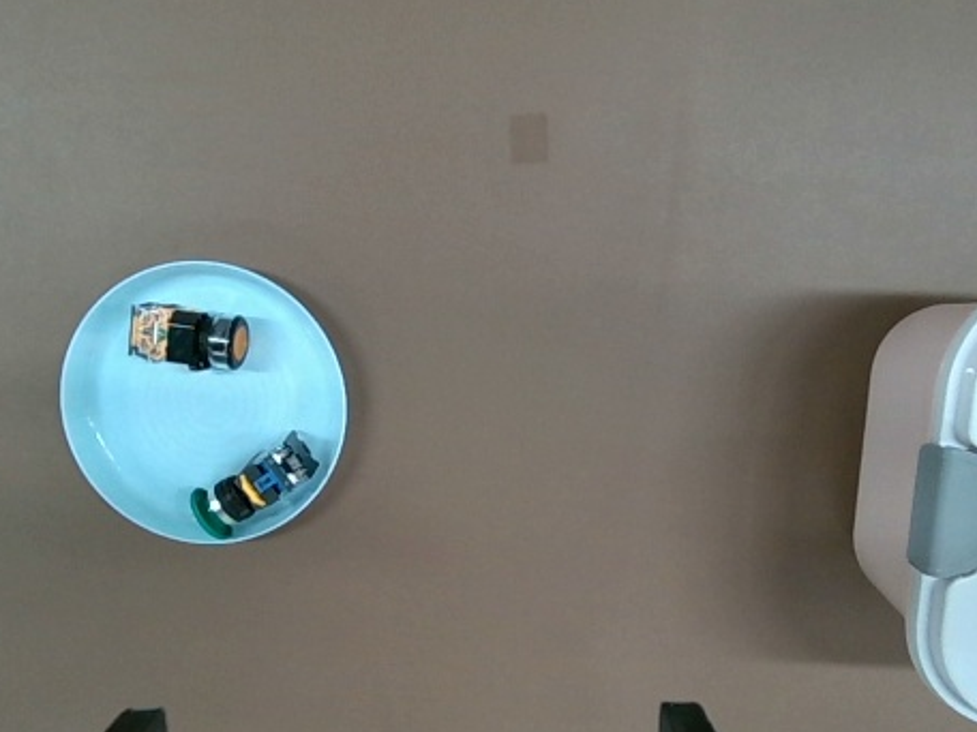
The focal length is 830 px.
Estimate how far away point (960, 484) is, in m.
0.397
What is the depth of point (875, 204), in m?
0.525
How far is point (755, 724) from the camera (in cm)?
58.5
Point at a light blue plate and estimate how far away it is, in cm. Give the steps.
Location: (157, 431)
Edges: (61, 402), (346, 402)
Size in pixels = 346 - 61 = 285 px
Physical size: about 18.5 cm
Depth = focal length * physical size / size in pixels = 830 * 18.5 / 285 = 53.9 cm
